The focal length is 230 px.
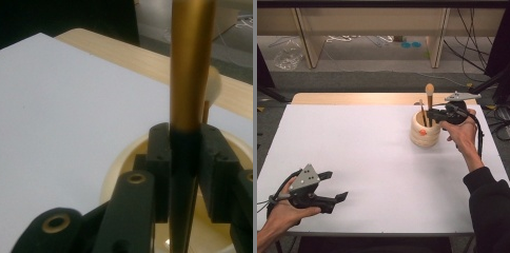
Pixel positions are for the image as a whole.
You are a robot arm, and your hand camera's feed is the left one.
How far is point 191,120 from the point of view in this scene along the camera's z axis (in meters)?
0.079

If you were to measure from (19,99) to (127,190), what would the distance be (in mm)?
377

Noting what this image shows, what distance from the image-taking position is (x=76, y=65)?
1.455 ft

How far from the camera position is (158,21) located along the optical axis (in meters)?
2.201

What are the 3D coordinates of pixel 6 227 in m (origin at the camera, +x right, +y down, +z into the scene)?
(-0.114, 0.098, 0.241)

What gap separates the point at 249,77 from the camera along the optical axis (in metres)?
1.438

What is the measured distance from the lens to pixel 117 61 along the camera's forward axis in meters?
0.471

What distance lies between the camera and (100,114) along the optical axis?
1.098 feet

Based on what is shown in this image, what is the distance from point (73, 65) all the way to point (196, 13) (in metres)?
0.408

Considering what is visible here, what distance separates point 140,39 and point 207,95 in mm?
2004

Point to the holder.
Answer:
(119,169)

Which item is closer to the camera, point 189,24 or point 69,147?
point 189,24

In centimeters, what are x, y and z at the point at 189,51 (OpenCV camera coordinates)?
(1.9, -2.3, 6.7)

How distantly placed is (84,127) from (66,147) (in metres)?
0.035

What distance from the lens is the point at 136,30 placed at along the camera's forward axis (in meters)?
1.414

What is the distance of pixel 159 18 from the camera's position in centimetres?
225.0

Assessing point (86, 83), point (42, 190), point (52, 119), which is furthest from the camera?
point (86, 83)

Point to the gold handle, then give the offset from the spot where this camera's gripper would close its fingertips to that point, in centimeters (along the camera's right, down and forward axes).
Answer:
(192, 63), offset (-0.5, -2.6, -4.1)

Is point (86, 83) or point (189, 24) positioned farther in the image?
point (86, 83)
